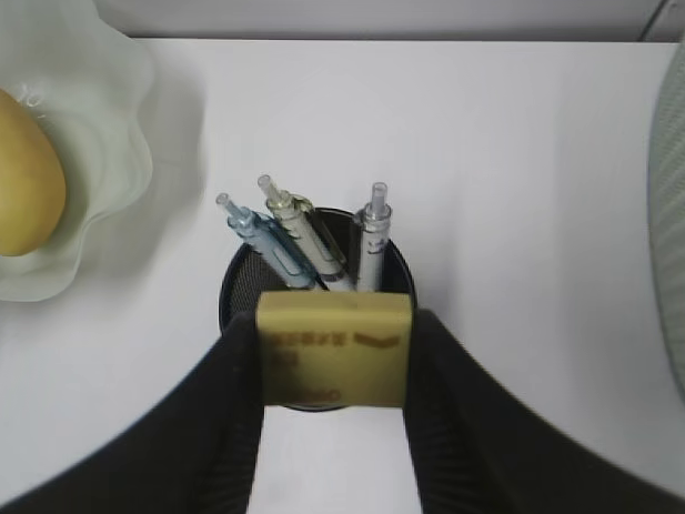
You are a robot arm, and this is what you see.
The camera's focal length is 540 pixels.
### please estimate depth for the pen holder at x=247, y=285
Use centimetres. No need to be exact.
About 24 centimetres.

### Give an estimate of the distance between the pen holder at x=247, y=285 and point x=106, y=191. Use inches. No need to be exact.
My estimate is 7 inches.

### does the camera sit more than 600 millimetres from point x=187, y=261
No.

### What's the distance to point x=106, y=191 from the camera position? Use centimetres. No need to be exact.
Roughly 36 centimetres from the viewpoint.

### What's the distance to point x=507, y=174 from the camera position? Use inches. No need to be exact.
Close to 12 inches.

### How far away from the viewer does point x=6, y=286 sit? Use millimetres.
Depth: 322 millimetres.

